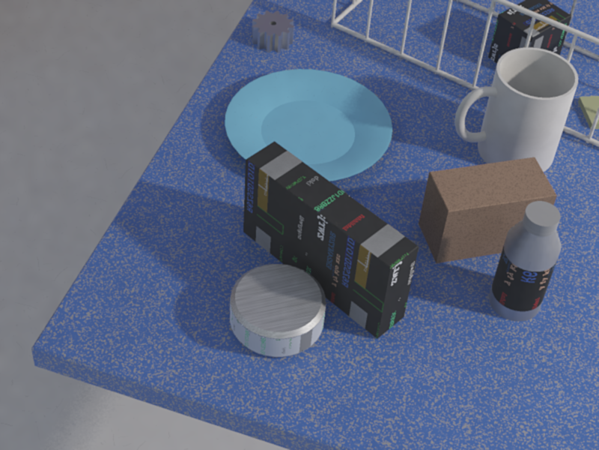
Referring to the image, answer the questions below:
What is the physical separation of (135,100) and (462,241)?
135.5 cm

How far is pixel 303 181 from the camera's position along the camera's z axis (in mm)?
969

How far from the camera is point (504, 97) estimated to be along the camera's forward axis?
3.536 feet

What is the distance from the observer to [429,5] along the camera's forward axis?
1.331 meters

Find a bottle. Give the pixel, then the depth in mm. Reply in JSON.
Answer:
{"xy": [526, 263], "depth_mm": 945}

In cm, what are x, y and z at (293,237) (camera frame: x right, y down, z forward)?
(-0.5, 1.1, 99.3)

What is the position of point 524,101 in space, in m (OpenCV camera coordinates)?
(0.221, -0.121, 1.063)

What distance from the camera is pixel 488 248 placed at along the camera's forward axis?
41.23 inches

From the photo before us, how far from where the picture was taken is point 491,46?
125.3 cm

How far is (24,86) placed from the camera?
2.268 metres

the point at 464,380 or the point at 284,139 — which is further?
the point at 284,139

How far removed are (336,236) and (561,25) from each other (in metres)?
0.358

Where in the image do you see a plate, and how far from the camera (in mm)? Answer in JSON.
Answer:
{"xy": [311, 121], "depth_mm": 1167}

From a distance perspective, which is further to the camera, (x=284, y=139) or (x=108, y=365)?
(x=284, y=139)

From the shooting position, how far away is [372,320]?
3.175ft

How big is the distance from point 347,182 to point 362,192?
2.0 centimetres

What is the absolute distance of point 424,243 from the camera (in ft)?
3.483

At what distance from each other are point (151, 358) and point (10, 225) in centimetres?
113.5

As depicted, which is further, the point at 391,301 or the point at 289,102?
the point at 289,102
